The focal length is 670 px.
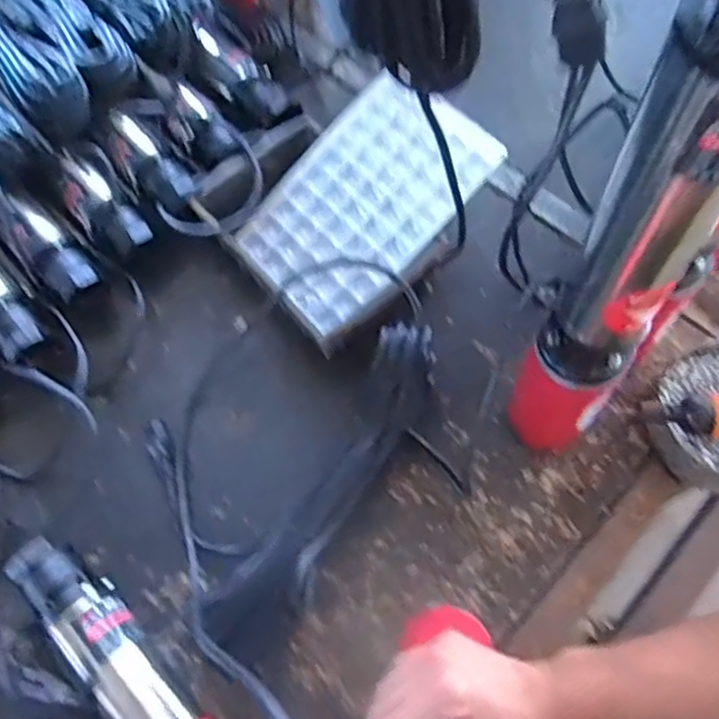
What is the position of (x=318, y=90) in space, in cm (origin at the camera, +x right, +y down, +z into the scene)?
(-5.6, -36.4, 89.4)

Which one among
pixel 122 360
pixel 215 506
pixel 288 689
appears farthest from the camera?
pixel 122 360

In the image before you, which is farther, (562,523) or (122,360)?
(122,360)

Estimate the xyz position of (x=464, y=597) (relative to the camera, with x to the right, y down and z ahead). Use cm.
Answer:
(9.6, 21.8, 62.7)

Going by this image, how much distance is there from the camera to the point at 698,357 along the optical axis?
690 millimetres

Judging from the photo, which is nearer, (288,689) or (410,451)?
(288,689)

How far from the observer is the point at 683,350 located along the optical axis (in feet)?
2.364

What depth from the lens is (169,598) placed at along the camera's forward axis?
2.093 ft

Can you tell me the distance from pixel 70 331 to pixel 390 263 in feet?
1.155

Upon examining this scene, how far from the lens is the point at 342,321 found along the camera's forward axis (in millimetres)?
694

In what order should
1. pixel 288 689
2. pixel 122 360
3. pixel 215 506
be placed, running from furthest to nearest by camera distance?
pixel 122 360 > pixel 215 506 > pixel 288 689

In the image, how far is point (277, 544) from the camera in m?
0.598

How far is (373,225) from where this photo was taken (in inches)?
28.61

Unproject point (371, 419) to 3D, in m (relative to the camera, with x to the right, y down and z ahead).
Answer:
(0.011, 0.056, 0.635)

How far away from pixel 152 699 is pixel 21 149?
0.565 meters

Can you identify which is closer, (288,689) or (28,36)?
(288,689)

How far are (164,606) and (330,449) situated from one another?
0.211 metres

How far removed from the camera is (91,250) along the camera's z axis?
77.1 cm

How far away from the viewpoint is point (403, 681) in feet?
1.511

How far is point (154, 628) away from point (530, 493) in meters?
0.374

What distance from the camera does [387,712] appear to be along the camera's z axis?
1.462 ft

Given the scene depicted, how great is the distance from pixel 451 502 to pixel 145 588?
0.988ft

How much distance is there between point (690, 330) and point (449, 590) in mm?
382
